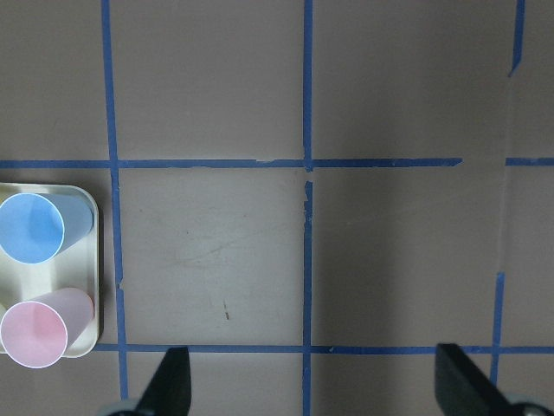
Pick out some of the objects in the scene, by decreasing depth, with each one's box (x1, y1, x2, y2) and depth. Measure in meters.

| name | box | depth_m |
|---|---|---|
| white tray | [0, 183, 100, 358] | 0.516 |
| pink plastic cup | [0, 288, 93, 368] | 0.482 |
| blue plastic cup | [0, 193, 93, 264] | 0.476 |

